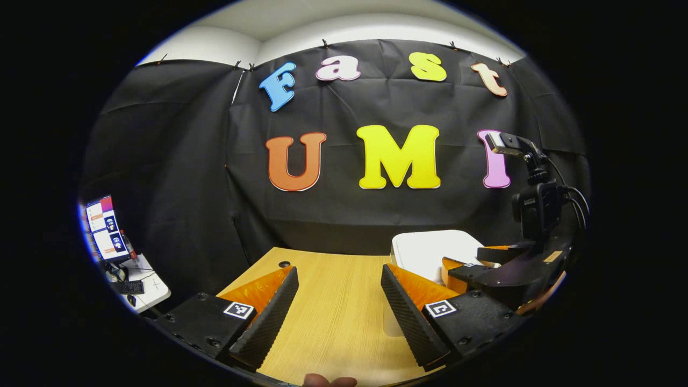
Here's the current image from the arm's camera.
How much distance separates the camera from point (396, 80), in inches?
Its depth is about 22.7 inches.

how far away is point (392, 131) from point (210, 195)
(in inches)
They're about 34.6 inches apart.

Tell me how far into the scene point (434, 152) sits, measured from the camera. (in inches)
Estimated at 24.8 inches.

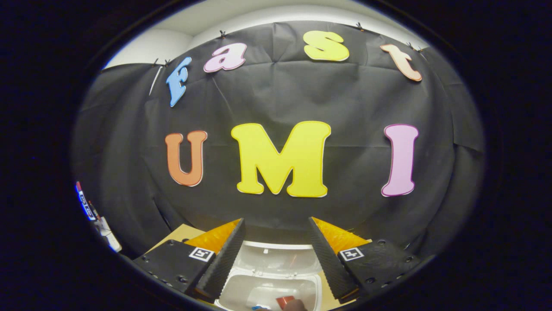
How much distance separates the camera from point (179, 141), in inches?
Its depth is about 21.8 inches.

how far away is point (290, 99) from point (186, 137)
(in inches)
They're about 19.7 inches apart.

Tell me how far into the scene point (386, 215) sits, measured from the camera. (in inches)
Estimated at 16.2 inches.

